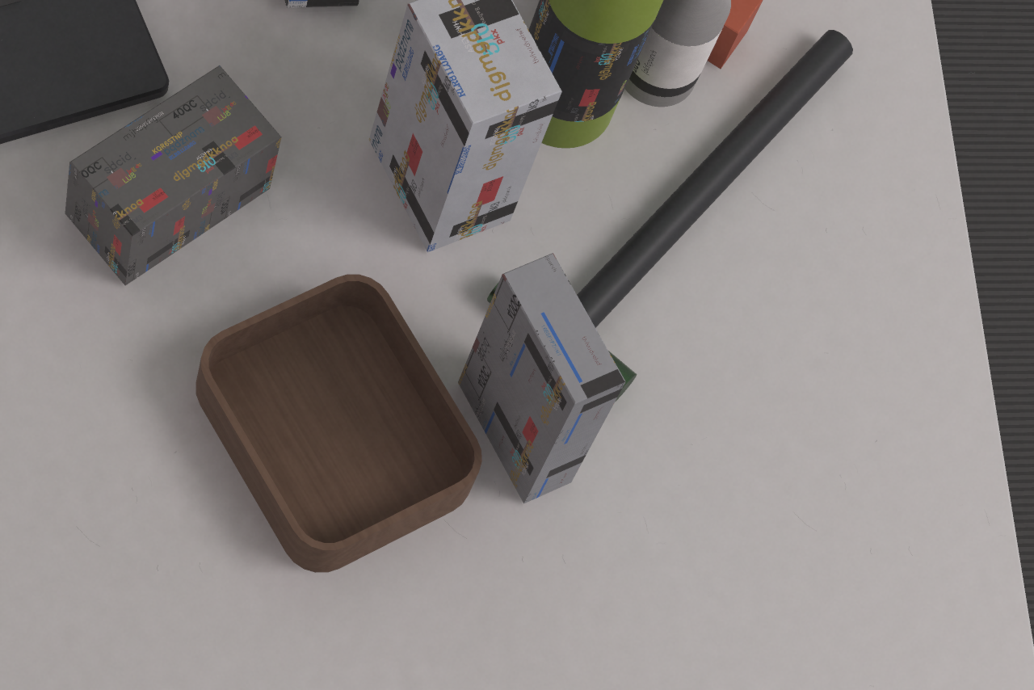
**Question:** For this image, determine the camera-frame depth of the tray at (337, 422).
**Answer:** About 6.5 feet.

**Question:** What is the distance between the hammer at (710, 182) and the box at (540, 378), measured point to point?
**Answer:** Approximately 0.9 feet.

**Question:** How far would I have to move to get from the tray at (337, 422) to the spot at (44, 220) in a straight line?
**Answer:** 0.8 feet or so.

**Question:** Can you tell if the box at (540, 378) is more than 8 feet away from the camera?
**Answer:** no

